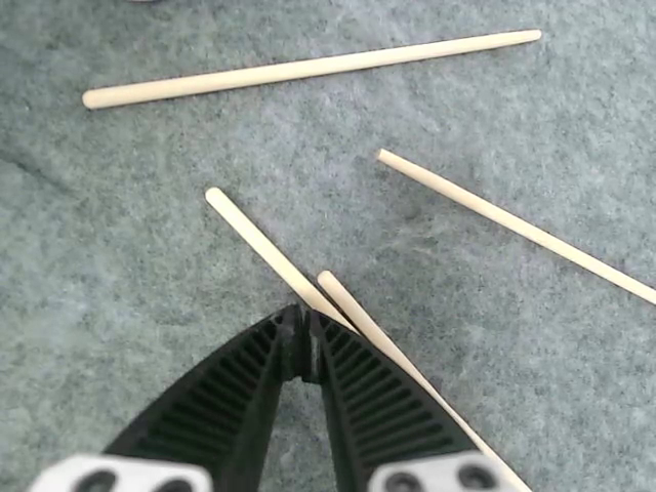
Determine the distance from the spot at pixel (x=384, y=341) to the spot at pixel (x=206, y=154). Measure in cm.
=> 8.9 centimetres.
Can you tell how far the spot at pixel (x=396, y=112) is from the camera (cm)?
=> 18.7 centimetres.
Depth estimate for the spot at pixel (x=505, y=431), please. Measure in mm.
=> 175 millimetres.
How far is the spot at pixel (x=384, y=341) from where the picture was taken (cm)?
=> 16.1 centimetres.
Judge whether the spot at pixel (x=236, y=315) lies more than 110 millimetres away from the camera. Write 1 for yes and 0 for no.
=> 1
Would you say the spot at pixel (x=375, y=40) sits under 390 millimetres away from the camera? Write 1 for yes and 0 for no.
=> 1
